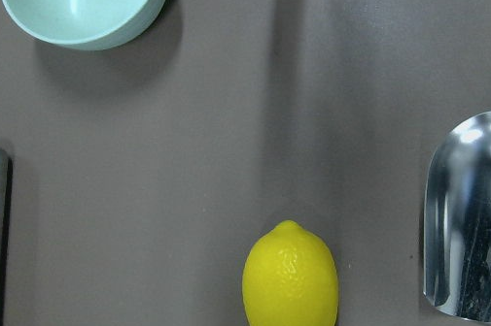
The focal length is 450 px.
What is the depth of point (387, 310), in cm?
32.9
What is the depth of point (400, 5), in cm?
36.2
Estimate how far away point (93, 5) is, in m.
0.390
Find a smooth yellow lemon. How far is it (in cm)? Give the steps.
Pixel: (290, 282)
Edge pixels: (245, 263), (336, 320)
Apparent size = √((336 − 245)² + (320 − 263)²) = 107 px
True size ≈ 7.0 cm
Depth = focal length × true size ÷ apparent size = 450 × 7.0 ÷ 107 = 29.4 cm
